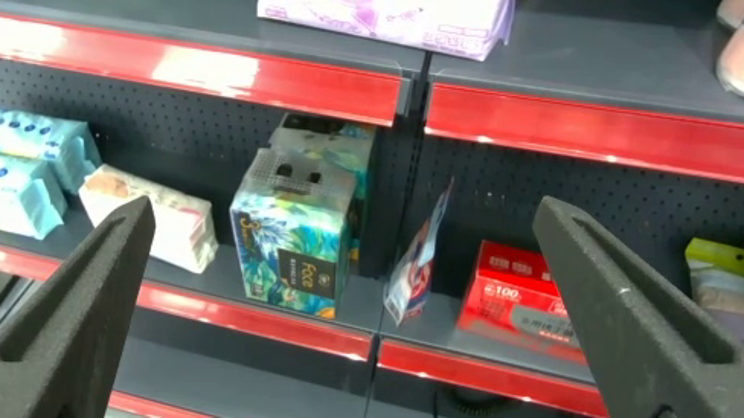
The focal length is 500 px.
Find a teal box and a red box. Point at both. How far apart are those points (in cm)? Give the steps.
Teal box: pixel (288, 209), depth ≈ 56.2 cm
Red box: pixel (513, 301), depth ≈ 60.6 cm
Offset across the image ≈ 29.3 cm
Depth offset = 60.6 - 56.2 = 4.4 cm
Straight-line distance = √(offset across the image² + depth offset²) = √(29.3² + 4.4²) = 29.6 cm
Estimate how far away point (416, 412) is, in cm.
98.1
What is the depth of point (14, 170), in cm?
75.0
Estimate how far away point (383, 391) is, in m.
1.010
